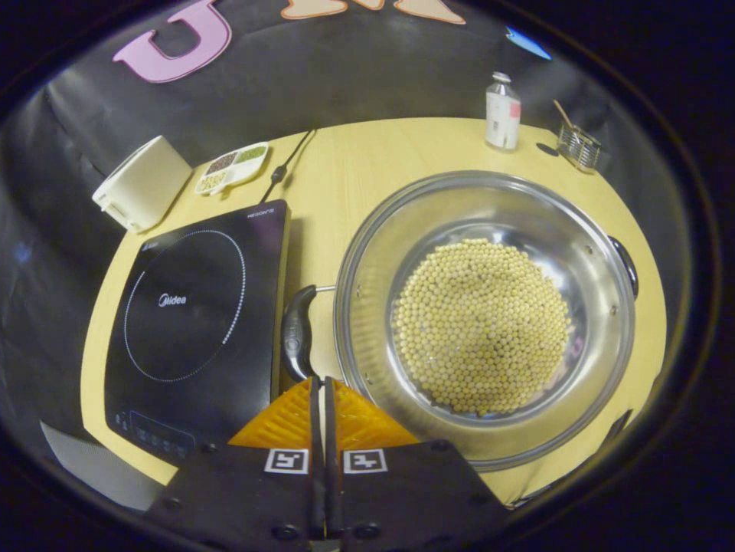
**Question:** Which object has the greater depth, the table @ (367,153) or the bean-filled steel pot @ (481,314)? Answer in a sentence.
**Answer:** Of the two, the table @ (367,153) and the bean-filled steel pot @ (481,314), the farther is the table.

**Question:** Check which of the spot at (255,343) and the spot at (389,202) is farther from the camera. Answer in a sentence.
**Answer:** For the spot at (255,343) versus the spot at (389,202), the deeper object is the spot at (389,202).

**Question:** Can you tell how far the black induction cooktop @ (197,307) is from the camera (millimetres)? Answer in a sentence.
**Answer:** The black induction cooktop @ (197,307) appears at a camera distance of 198 mm.

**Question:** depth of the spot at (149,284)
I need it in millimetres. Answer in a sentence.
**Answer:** The picture puts the spot at (149,284) at a depth of 219 mm.

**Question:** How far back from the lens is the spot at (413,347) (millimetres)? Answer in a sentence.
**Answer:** Along the camera's viewing axis, the spot at (413,347) is 212 mm out.

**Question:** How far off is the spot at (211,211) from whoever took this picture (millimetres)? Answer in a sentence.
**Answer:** The camera sees the spot at (211,211) at a depth of 357 mm.

